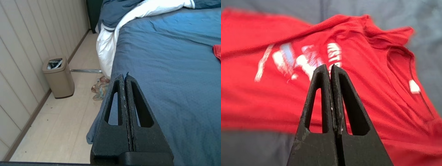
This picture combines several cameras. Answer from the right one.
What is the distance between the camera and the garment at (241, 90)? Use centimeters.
36.7 centimeters
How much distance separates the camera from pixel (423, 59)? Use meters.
0.483 meters
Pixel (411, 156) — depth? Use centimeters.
31.3 centimeters
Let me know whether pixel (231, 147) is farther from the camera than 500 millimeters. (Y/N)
N
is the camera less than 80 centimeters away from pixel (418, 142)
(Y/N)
Y
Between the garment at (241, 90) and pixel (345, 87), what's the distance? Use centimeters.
31.0 centimeters
